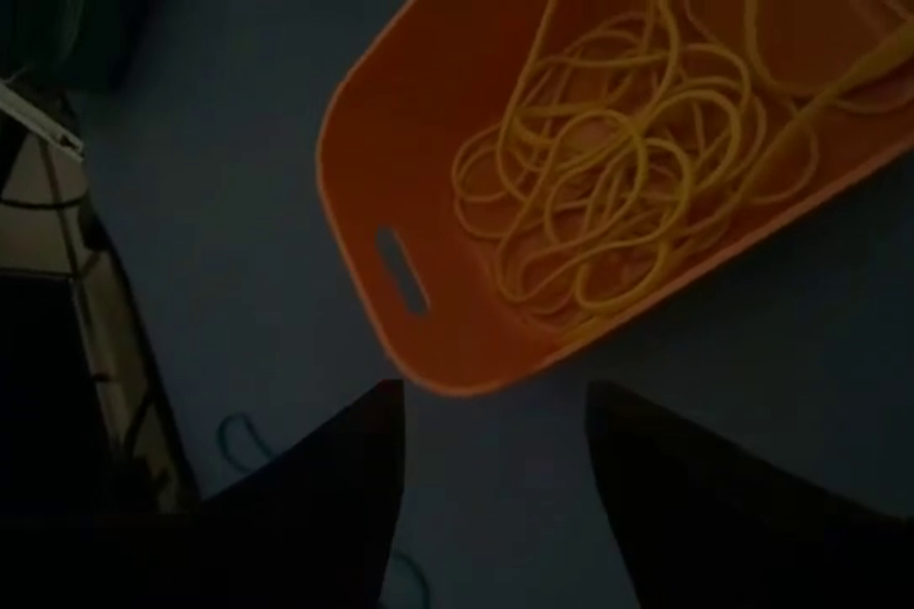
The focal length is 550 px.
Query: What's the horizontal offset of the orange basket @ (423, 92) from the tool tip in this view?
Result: Left by 0.019 m
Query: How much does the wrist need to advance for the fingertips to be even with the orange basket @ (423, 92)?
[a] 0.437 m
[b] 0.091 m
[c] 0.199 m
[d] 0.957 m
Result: b
